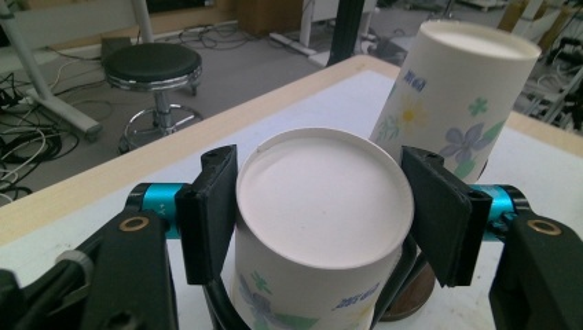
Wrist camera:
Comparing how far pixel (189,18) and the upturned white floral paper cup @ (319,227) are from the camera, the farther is pixel (189,18).
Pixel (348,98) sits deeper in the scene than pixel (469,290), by 23 cm.
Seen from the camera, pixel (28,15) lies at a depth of 125 cm.
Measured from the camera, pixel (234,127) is 42 cm away.
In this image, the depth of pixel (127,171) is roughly 33 cm.
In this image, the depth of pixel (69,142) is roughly 130 cm.
